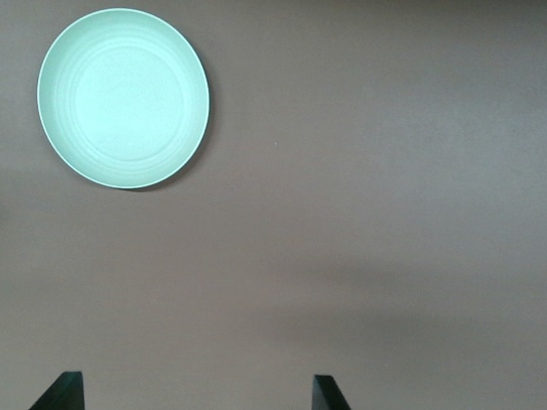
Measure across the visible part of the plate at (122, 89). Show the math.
Actual size ~ 22.9 cm
Edges: (37, 98), (208, 98)
Size in the image = 208 - 37 = 171 px
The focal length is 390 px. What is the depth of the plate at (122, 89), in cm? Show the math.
Distance = focal length * actual size / size in the image = 390 * 22.9 / 171 = 52.2 cm
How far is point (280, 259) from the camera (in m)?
0.57
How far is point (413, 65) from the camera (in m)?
0.53
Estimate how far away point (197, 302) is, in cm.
58.6
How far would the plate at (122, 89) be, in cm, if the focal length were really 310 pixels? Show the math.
Distance = focal length * actual size / size in the image = 310 * 22.9 / 171 = 41.5 cm
